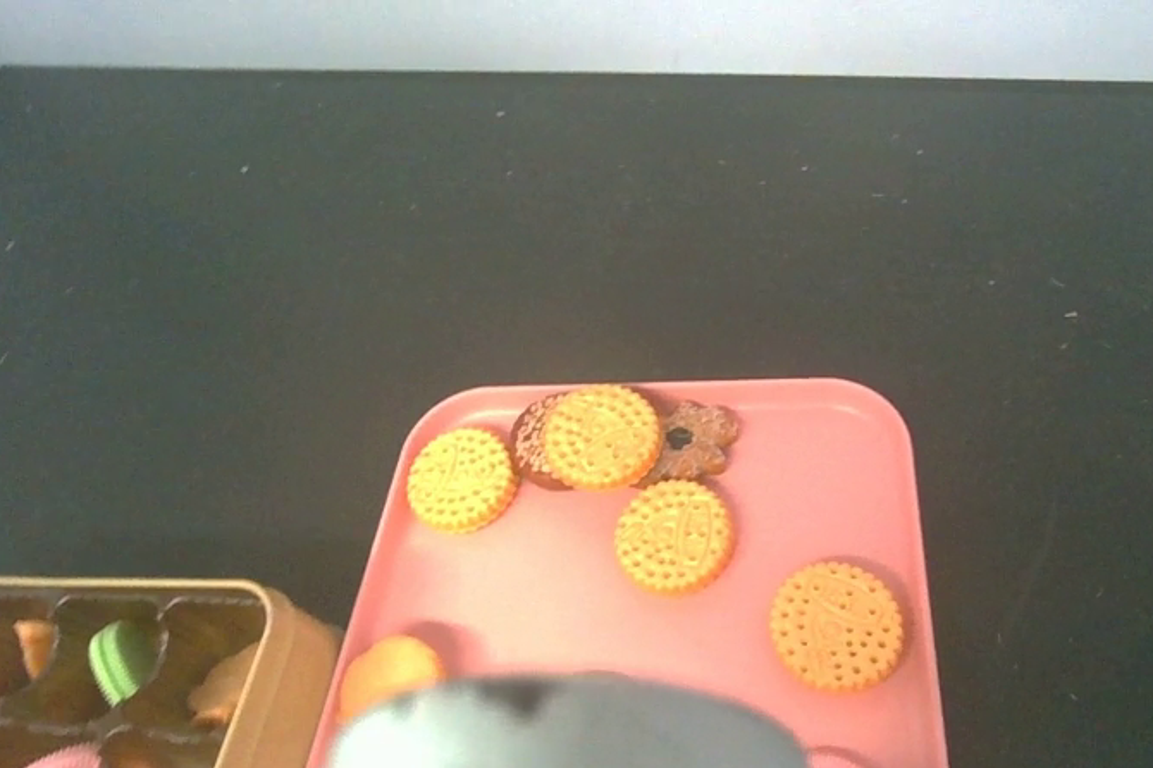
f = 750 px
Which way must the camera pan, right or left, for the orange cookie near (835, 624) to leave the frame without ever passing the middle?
left
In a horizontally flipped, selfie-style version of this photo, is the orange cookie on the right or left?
left
